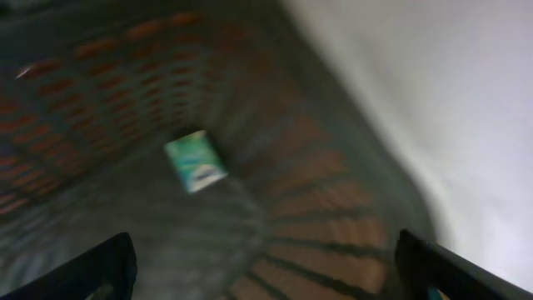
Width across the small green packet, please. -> 2.4 inches.
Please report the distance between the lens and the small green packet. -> 15.3 inches.
